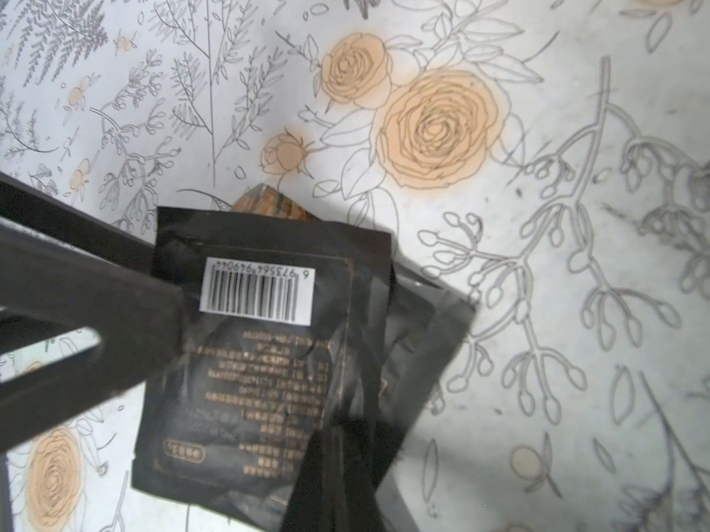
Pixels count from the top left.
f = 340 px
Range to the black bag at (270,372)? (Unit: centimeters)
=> 10.0 centimeters.
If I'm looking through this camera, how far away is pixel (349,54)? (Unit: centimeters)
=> 12.6 centimeters.
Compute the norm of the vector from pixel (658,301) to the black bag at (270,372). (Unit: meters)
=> 0.097 meters.
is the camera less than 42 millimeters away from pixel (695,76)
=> No.
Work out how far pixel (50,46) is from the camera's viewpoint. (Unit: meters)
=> 0.217 meters.
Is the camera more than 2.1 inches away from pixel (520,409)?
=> Yes.
